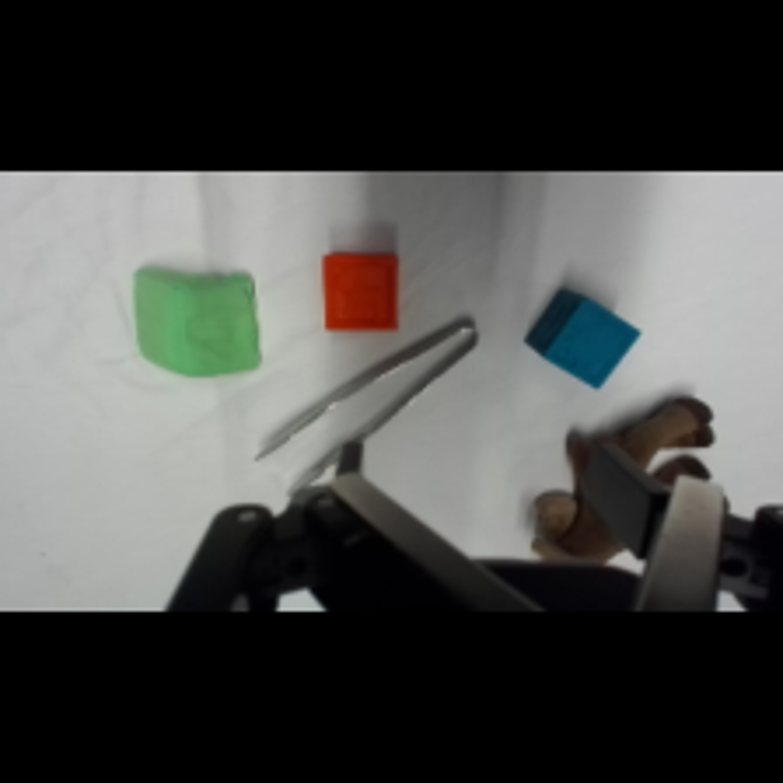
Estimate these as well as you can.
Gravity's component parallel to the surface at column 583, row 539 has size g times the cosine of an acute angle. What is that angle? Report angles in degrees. 37
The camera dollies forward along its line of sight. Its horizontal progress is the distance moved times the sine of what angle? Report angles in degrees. 18
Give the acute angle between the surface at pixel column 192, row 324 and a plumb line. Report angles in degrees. 62
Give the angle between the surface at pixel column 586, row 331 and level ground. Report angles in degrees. 3
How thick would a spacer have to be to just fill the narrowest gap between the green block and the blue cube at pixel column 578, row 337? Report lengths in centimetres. 23
